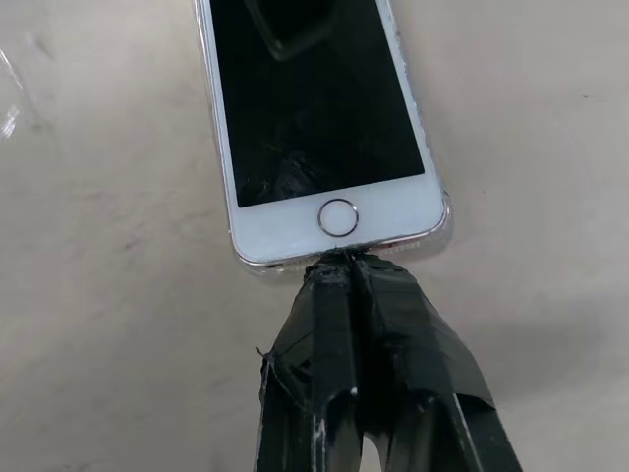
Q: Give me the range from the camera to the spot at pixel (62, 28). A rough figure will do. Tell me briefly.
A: Close to 13 cm.
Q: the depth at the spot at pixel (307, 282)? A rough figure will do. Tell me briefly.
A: Approximately 8 cm.
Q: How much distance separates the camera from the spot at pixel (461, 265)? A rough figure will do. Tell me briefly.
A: Approximately 10 cm.
